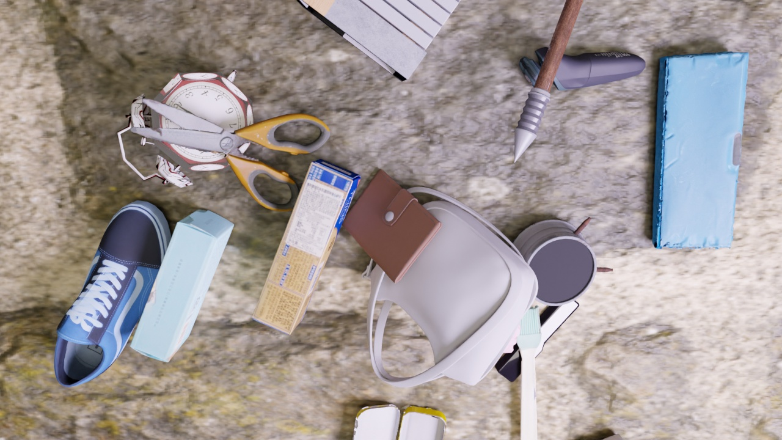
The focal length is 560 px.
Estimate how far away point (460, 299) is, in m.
0.621
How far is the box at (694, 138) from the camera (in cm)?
66.2
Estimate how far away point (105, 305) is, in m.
0.629
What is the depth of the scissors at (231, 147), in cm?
61.4
